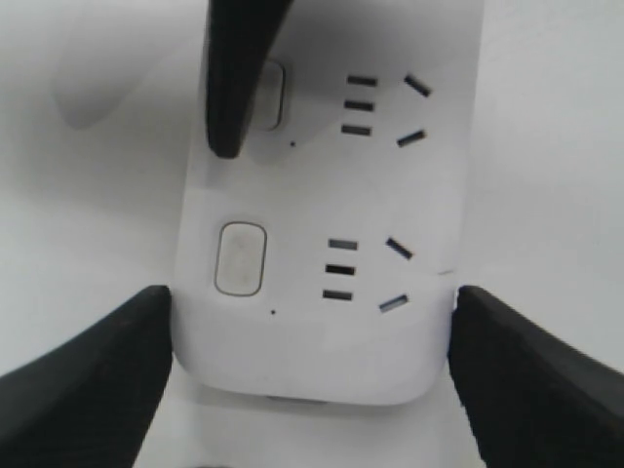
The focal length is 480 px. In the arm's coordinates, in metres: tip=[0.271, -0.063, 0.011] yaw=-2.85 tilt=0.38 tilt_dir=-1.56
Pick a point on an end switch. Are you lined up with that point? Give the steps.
End switch: at (241, 258)
Where the gripper would land: (316, 340)
Offset right in the picture ≈ -0.019 m
Offset up in the picture ≈ 0.020 m
Picture right, in the arm's axes = (cos(yaw), sin(yaw)) = (cos(-2.85), sin(-2.85)) = (-0.958, -0.287)
Picture up, in the arm's axes = (-sin(yaw), cos(yaw)) = (0.287, -0.958)
Move = offset right × picture right + offset up × picture up = -0.019 × (-0.958, -0.287) + 0.020 × (0.287, -0.958) = (0.024, -0.014) m
Target = tip + move = (0.271, -0.063) + (0.024, -0.014) = (0.295, -0.077) m
Distance to move = √(0.024² + (-0.014)²) = 0.028 m
Lined up (within 0.02 m)? 0.028 ≥ 0.02, so no
